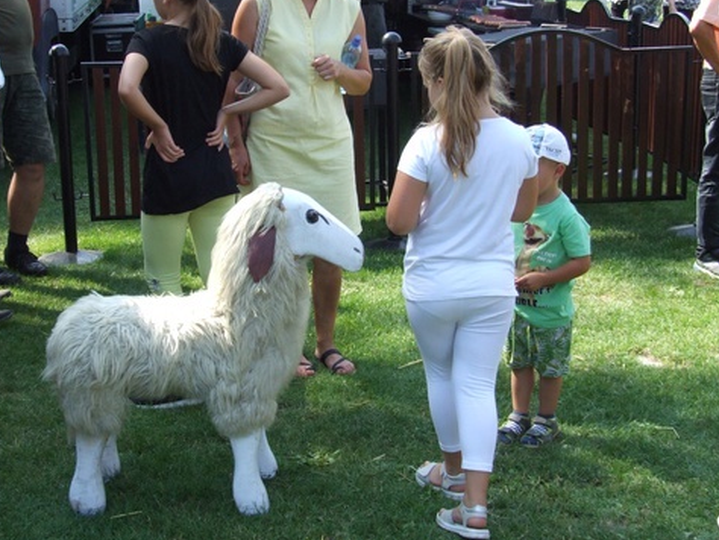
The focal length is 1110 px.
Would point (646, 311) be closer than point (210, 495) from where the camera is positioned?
No

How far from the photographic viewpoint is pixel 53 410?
471 cm

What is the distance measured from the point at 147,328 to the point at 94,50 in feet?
32.4

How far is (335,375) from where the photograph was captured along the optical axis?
16.8 ft

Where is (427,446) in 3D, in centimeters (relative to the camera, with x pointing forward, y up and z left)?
(440, -69, -26)

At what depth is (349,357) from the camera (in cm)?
539

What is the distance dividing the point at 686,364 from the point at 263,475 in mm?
2272

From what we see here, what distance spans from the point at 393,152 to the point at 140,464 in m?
3.67

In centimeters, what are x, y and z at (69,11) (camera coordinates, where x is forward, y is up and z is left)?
(1117, 265, 297)

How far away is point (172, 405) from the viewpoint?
182 inches

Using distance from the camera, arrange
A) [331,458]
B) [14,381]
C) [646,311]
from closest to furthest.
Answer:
1. [331,458]
2. [14,381]
3. [646,311]

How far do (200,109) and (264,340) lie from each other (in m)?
1.11

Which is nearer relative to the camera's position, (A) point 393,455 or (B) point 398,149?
(A) point 393,455

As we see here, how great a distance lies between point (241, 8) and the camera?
4621 mm

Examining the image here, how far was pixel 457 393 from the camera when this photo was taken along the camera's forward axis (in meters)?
3.67

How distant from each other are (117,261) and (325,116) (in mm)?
2732

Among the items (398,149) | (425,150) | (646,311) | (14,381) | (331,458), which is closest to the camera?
(425,150)

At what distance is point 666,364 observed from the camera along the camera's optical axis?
209 inches

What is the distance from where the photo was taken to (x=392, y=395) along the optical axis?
4.91 m

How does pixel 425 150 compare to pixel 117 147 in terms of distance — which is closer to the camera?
pixel 425 150

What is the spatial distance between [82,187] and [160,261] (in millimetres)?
5000

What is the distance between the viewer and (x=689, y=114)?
24.9ft

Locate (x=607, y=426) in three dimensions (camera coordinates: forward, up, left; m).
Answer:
(4.59, -0.64, -1.01)
